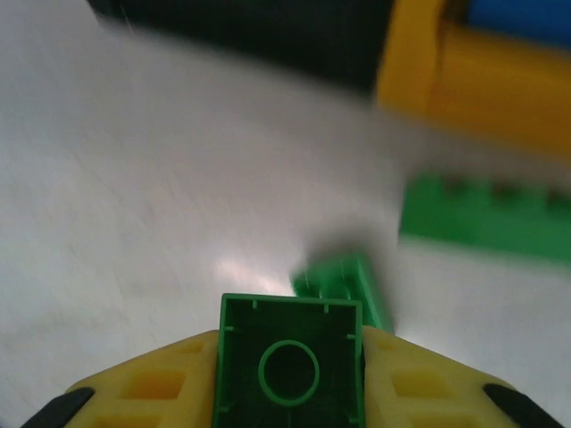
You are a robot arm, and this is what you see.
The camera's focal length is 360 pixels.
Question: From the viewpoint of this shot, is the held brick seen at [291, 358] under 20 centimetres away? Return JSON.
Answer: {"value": true}

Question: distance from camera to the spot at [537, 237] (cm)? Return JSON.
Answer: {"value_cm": 11.4}

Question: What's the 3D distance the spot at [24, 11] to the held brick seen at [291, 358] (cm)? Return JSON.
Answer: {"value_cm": 24.0}

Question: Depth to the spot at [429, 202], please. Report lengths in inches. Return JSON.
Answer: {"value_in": 4.8}

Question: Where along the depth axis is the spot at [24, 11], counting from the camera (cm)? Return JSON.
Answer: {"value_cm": 19.8}

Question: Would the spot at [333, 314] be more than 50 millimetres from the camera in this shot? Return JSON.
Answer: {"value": true}

